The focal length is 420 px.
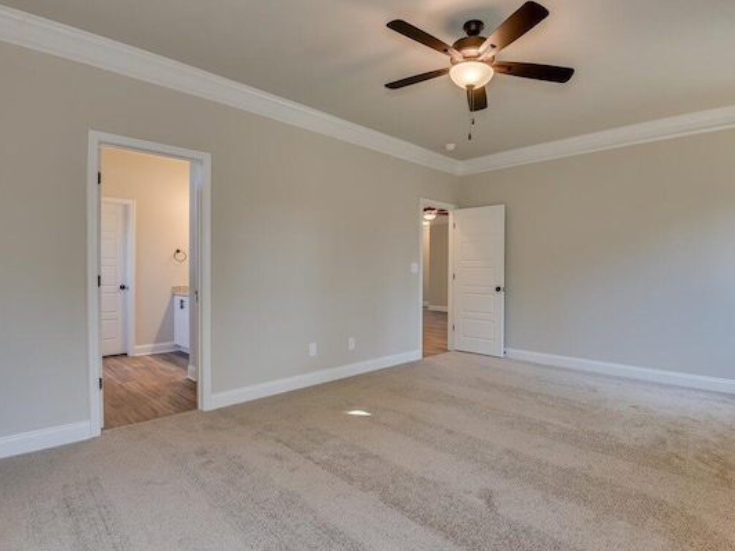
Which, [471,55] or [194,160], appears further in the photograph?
[194,160]

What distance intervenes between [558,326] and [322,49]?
405 centimetres

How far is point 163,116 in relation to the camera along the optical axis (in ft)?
11.0

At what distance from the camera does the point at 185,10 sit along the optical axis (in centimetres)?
262

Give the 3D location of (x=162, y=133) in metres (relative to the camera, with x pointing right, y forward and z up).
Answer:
(-1.57, 3.35, 1.10)

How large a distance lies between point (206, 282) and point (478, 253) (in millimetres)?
3611

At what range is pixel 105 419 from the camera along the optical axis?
3457 mm

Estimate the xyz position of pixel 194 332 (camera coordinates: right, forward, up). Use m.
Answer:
(-1.61, 4.07, -0.53)

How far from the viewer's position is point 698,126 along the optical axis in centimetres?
402

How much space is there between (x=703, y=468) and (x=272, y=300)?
3.46m

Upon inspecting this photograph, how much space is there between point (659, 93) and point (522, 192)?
2.00 m

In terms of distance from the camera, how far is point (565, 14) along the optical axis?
2.52 meters

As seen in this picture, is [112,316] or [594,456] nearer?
[594,456]

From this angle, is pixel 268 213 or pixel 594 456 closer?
pixel 594 456

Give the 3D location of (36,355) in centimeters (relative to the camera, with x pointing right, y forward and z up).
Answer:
(-213, 288, -52)

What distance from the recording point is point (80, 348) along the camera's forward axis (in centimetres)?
303

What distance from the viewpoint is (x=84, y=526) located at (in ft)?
6.72

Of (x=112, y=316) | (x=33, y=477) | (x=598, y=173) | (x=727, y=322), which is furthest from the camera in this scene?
(x=112, y=316)

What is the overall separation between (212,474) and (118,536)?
59 centimetres

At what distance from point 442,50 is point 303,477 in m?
2.60

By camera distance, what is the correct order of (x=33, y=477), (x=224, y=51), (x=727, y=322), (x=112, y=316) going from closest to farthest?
(x=33, y=477), (x=224, y=51), (x=727, y=322), (x=112, y=316)

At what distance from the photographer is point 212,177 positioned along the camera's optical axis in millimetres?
3627

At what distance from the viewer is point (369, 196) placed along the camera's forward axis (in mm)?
4923
